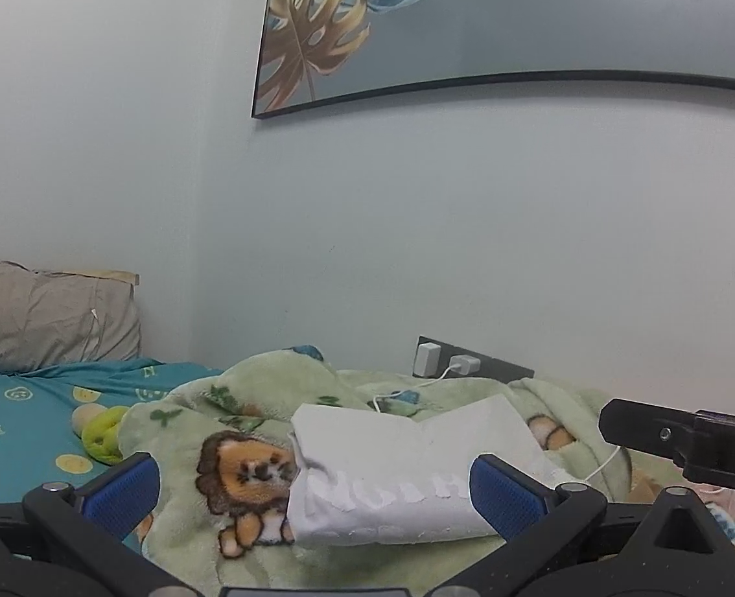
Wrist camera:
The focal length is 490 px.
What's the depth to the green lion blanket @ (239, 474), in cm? 50.0 centimetres
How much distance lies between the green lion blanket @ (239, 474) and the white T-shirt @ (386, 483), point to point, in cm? 19.5 centimetres
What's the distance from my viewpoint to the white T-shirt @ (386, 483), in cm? 39.3 centimetres
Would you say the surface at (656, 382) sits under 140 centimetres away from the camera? yes
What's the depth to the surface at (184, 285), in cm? 159.0 centimetres
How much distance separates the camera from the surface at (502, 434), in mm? 507 millimetres
